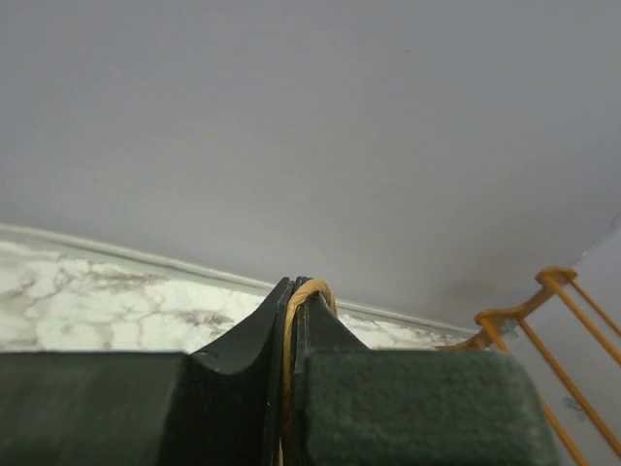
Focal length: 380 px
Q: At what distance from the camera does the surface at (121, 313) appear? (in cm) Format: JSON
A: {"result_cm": 59.3}
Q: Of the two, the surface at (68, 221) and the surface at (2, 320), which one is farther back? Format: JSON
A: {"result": "surface at (68, 221)"}
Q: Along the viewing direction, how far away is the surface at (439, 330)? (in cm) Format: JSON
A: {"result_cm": 92.6}
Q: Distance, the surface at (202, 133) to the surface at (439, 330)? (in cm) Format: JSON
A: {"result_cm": 70.6}
